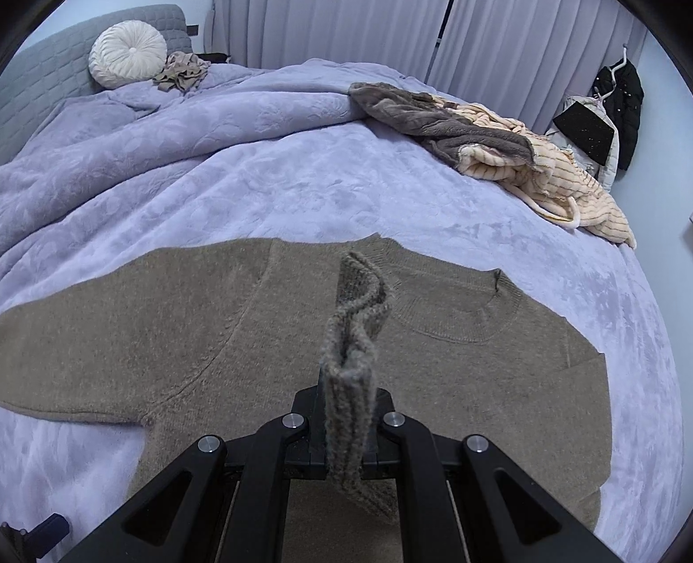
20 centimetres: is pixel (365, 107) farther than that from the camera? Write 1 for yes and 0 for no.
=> 1
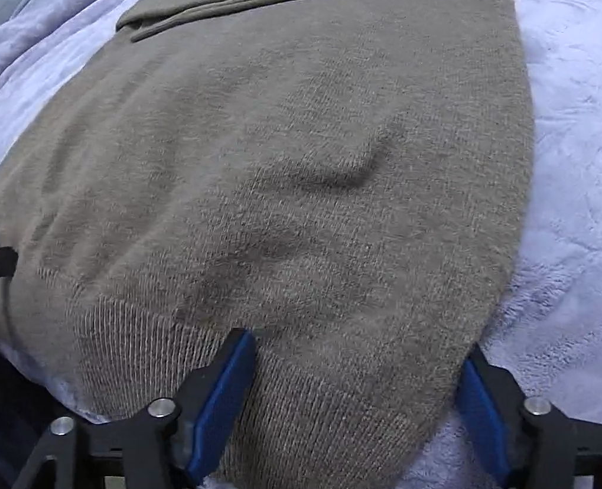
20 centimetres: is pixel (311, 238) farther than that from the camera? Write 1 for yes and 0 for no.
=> 0
